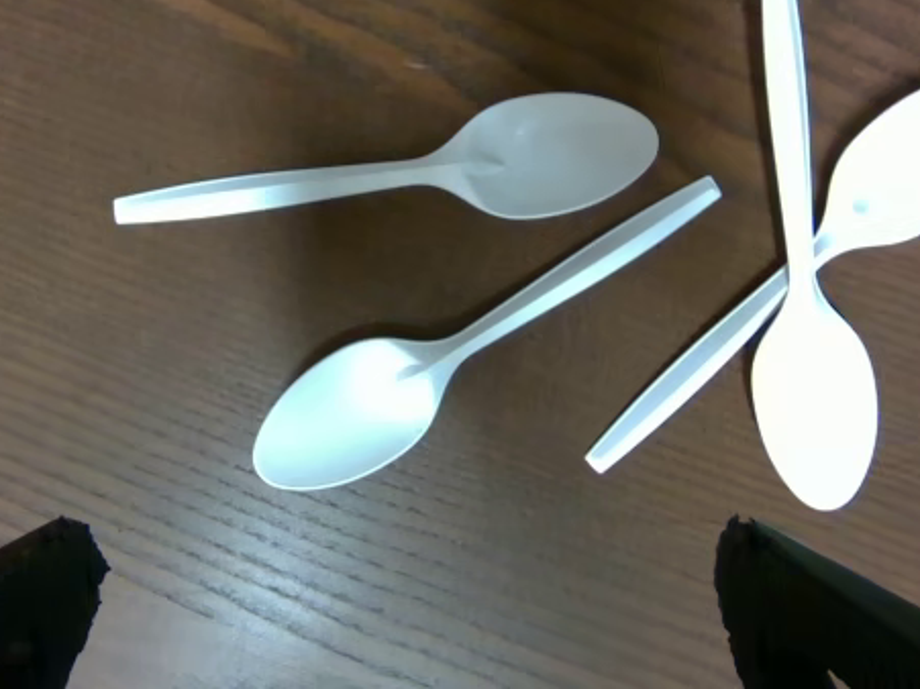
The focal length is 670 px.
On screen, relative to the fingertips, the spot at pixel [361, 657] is lower.
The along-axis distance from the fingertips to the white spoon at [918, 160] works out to 13 centimetres.
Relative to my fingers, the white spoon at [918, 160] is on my right.
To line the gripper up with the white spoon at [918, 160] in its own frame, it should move 16 centimetres to the right and 3 centimetres up.
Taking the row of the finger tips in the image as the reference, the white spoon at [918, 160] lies above it.
